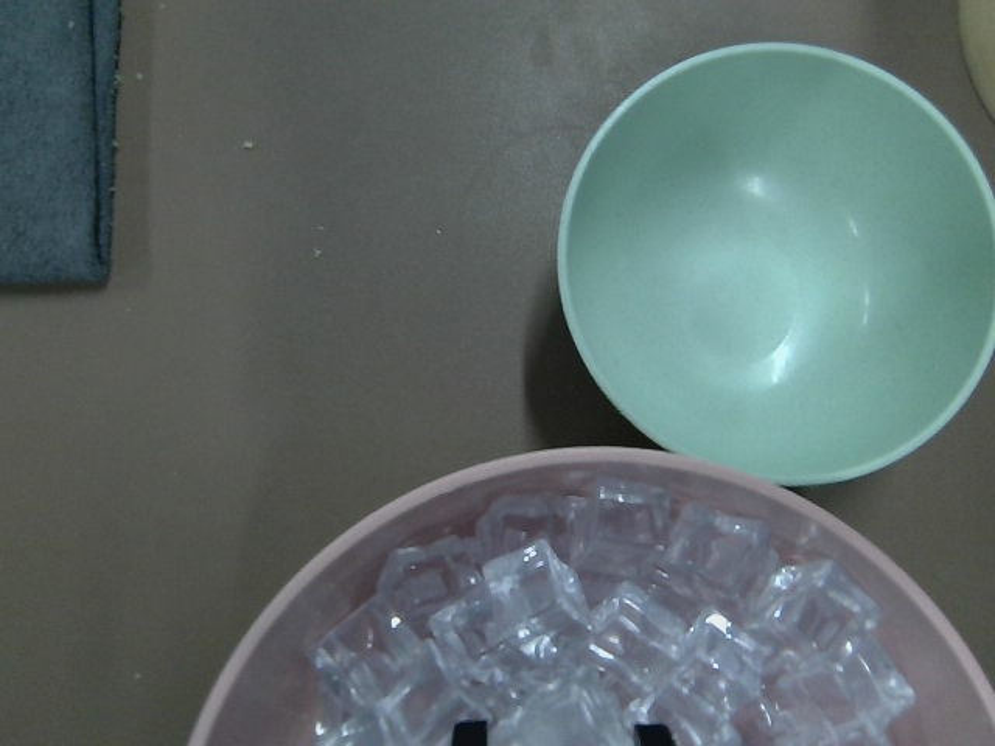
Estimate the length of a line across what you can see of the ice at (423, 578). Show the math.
Physical span ≈ 2.9 cm
Edge pixels: (391, 609), (465, 540)
Apparent span = √((465 − 391)² + (609 − 540)²) = 101 px
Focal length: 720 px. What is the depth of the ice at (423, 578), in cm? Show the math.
Depth = focal length × physical span ÷ apparent span = 720 × 2.9 ÷ 101 = 20.7 cm
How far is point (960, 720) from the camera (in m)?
0.174
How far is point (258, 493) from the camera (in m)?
0.264
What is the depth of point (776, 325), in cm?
26.6
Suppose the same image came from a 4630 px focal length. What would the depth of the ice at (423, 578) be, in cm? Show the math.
Depth = focal length × physical span ÷ apparent span = 4630 × 2.9 ÷ 101 = 132.9 cm
